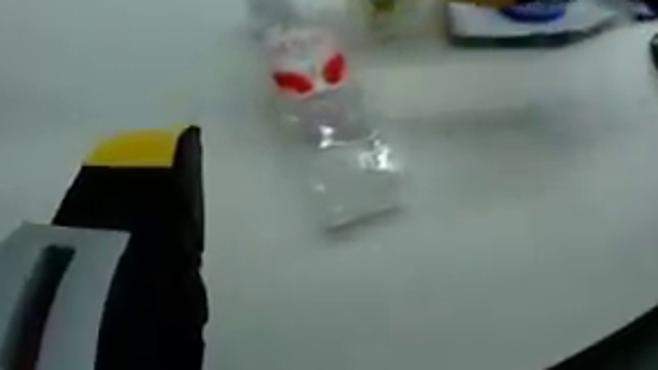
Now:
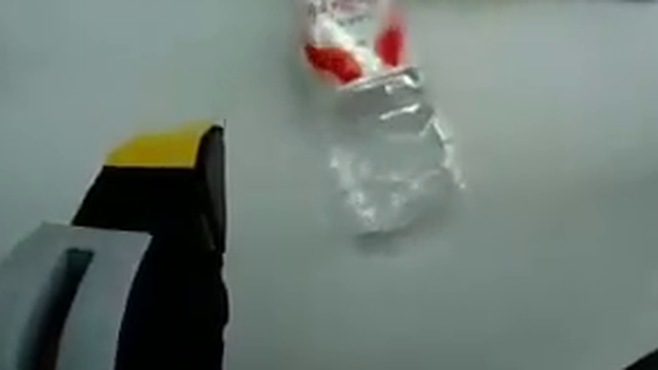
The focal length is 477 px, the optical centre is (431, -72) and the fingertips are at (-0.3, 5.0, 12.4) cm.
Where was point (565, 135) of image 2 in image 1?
[495, 150]
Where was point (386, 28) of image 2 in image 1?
[330, 56]
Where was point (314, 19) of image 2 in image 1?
[275, 56]
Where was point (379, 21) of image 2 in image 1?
[325, 52]
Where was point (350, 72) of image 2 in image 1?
[304, 86]
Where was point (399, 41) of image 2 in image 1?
[342, 65]
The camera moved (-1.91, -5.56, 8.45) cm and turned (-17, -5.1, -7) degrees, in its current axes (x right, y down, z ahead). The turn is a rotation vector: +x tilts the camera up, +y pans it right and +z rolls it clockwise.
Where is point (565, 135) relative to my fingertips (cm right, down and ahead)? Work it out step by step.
Match in image 1: (495, 150)
Lens distortion: noticeable, but triangulation still works here
With the camera's turn undone = (495, 150) rotated by (17, 5.1, 7) degrees = (514, 5)
Shift in y = 5 - 135 = -130 px
Pixels from centre = 5 - (-72) = 77 px
Depth = (focal length * move down - pixels from centre * move ahead) / shift = (477 * (-5.56) - 77 * 8.45) / (-130) = (-2652.12 - 650.65) / (-130) = -3302.77 / (-130) = 25.4 cm
Right of the camera: about 7.9 cm
Down from the camera: about 12.2 cm
Offset = (right, down, depth) - fingertips = (7.9, 12.2, 25.4) - (-0.3, 5.0, 12.4) = (8.2, 7.2, 13.0) cm
Between the fingers? no
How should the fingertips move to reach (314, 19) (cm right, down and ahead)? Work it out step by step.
Match in image 1: (275, 56)
Lens distortion: small
With the camera's turn undone = (275, 56) rotated by (17, 5.1, 7) degrees = (319, -106)
Shift in y = -106 - 19 = -125 px
Pixels from centre = -106 - (-72) = -34 px
Depth = (focal length * move down - pixels from centre * move ahead) / shift = (477 * (-5.56) - (-34) * 8.45) / (-125) = (-2652.12 - (-287.3)) / (-125) = -2364.82 / (-125) = 18.9 cm
Right of the camera: about -4.8 cm
Down from the camera: about 3.7 cm
Offset = (right, down, depth) - fingertips = (-4.8, 3.7, 18.9) - (-0.3, 5.0, 12.4) = (-4.5, -1.3, 6.5) cm
Between the fingers? no
